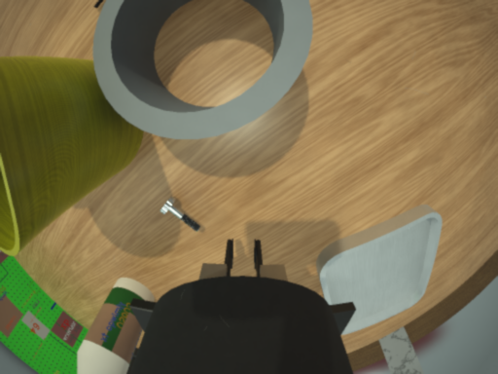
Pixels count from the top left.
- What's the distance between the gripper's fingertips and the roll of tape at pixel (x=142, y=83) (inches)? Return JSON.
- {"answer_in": 4.7}
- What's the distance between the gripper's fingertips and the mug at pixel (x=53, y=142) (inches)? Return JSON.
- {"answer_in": 5.0}
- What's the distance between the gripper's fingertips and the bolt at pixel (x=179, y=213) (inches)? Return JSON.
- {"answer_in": 2.0}
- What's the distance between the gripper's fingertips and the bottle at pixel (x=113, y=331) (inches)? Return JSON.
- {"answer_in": 5.8}
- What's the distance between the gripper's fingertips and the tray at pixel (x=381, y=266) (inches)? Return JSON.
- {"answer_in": 5.6}
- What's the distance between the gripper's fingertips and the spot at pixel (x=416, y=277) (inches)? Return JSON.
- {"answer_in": 8.6}
